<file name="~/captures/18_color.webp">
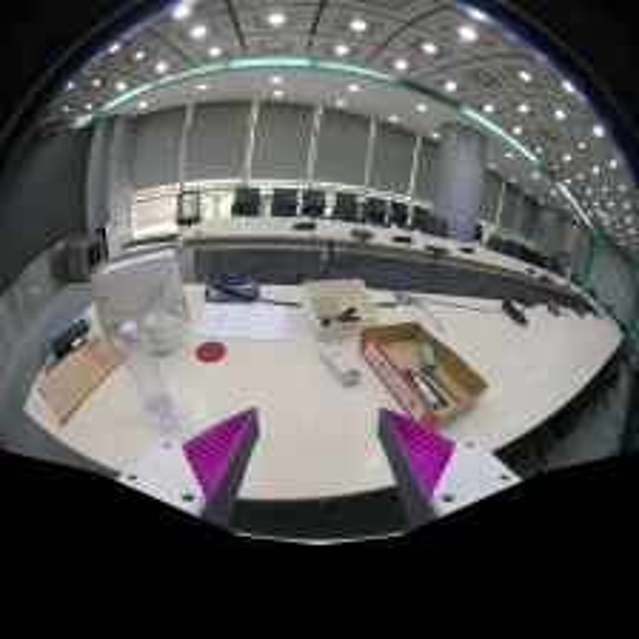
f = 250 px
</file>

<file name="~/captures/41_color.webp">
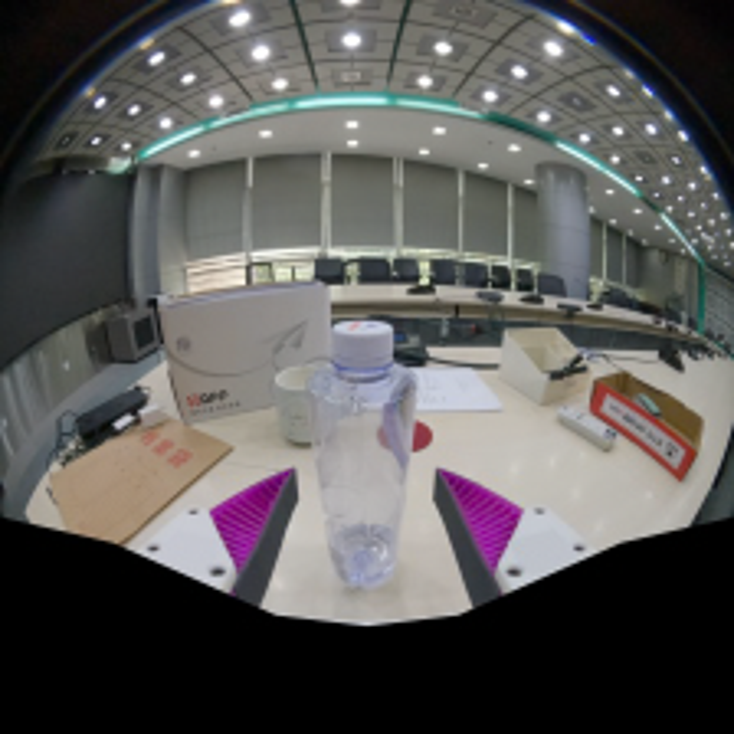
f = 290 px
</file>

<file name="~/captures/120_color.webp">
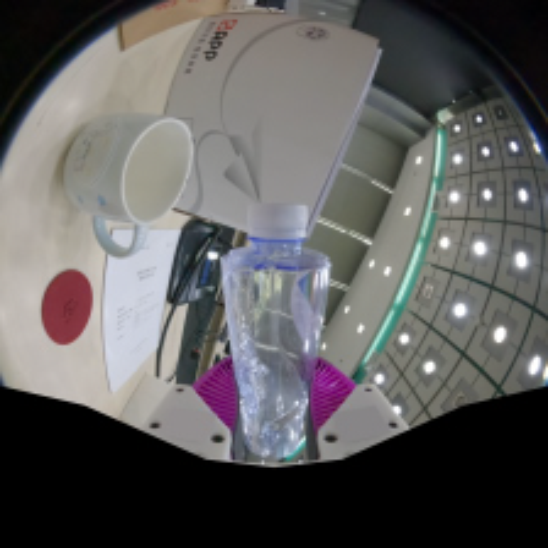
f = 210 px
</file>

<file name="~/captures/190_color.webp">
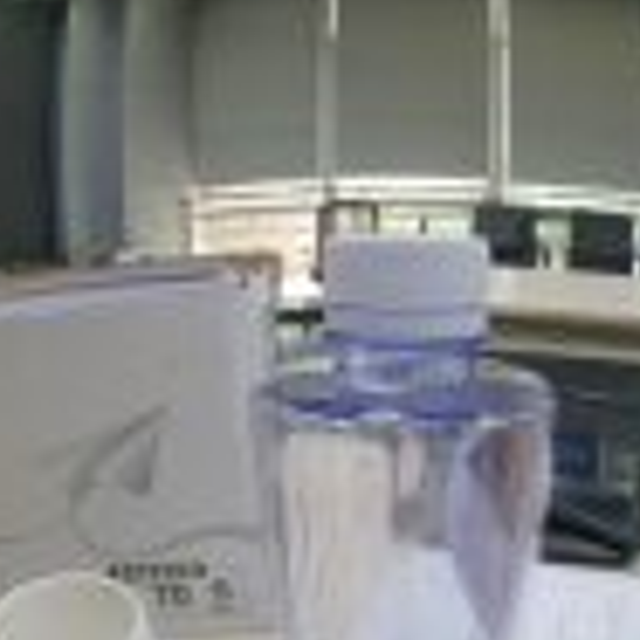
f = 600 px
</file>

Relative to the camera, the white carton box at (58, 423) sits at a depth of 0.302 m.
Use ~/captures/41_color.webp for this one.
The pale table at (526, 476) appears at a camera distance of 0.340 m.
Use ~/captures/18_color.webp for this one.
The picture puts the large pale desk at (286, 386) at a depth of 0.582 m.
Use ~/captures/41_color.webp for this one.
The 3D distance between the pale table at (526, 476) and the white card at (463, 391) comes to 0.270 m.
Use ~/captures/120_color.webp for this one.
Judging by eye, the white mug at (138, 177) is 0.142 m from the camera.
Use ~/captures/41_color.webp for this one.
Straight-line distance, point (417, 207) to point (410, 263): 1.226 m.
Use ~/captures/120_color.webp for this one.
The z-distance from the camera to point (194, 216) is 0.436 m.
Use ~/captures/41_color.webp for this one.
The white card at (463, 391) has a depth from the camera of 0.589 m.
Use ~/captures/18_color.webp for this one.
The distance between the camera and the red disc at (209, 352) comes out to 0.647 m.
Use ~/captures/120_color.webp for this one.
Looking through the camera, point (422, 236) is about 2.812 m away.
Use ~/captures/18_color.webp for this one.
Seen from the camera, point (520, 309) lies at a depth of 1.211 m.
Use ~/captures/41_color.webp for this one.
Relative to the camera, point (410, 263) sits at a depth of 4.788 m.
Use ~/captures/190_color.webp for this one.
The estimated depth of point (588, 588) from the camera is 0.358 m.
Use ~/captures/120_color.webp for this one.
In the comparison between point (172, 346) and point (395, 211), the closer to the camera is point (172, 346).
